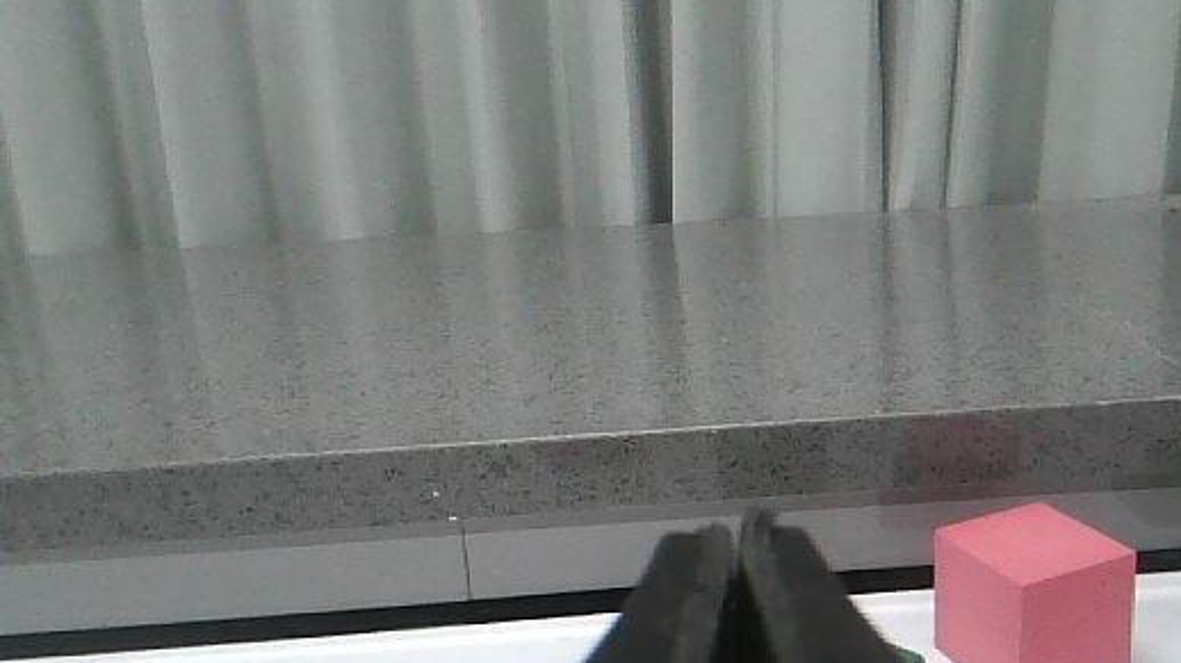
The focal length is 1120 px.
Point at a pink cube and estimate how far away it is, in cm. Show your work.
Pixel: (1031, 586)
Edges: (935, 607), (1131, 607)
Span in pixels = 1131 - 935 = 196 px
Actual span: about 8.3 cm
Distance = focal length * actual span / span in pixels = 1120 * 8.3 / 196 = 47.4 cm
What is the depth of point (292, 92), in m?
1.12
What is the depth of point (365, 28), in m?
1.10
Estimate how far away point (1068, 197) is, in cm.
119.7
